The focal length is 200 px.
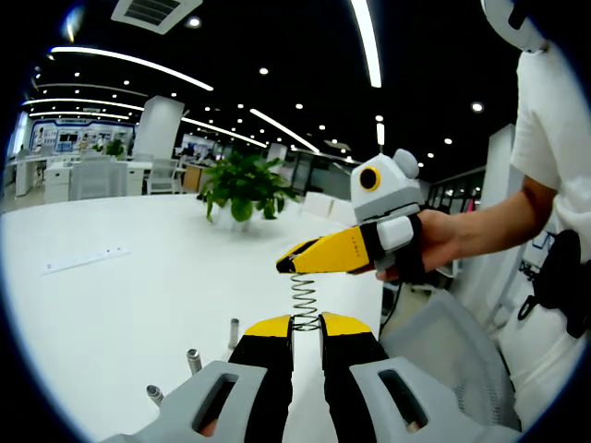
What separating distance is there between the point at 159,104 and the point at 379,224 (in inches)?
239.37

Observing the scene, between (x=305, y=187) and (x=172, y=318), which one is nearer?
(x=172, y=318)

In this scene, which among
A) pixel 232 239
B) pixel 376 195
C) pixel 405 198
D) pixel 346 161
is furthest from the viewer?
pixel 346 161

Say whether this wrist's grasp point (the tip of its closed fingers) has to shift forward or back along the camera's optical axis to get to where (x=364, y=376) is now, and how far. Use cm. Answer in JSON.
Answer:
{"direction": "back", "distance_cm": 6.7}

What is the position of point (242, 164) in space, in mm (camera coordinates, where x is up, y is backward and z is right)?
(212, -644, -215)

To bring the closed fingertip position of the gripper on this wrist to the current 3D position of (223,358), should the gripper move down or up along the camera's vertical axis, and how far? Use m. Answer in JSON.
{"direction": "down", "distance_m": 0.131}

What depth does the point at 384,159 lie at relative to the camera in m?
0.20

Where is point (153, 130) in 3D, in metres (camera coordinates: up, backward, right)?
(2.532, -3.644, -4.013)

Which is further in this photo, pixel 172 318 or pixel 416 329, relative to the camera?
pixel 416 329

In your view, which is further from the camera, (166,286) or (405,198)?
(166,286)

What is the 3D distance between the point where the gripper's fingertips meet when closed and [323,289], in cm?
39.0

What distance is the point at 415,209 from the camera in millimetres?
166

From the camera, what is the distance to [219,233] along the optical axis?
661 mm

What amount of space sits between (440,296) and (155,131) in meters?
6.07

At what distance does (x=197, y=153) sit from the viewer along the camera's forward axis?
213.68 inches

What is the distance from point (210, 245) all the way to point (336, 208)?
3.931 feet

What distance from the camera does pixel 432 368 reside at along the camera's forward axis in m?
0.18

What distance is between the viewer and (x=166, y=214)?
67.2 centimetres

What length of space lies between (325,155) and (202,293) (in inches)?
228.55

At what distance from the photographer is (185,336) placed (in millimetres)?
223

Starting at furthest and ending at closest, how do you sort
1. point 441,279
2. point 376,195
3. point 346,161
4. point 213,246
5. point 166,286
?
1. point 346,161
2. point 441,279
3. point 213,246
4. point 166,286
5. point 376,195

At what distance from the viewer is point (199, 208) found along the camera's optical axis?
0.89 meters

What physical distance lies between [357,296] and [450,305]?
27.4 centimetres

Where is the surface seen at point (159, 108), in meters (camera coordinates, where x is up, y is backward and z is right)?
(3.153, -3.500, -3.897)

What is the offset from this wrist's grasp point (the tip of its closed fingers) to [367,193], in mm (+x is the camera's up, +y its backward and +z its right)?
(94, -95, 68)

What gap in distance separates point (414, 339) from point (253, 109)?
18.932 ft

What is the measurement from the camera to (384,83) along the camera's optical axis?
7.832 ft
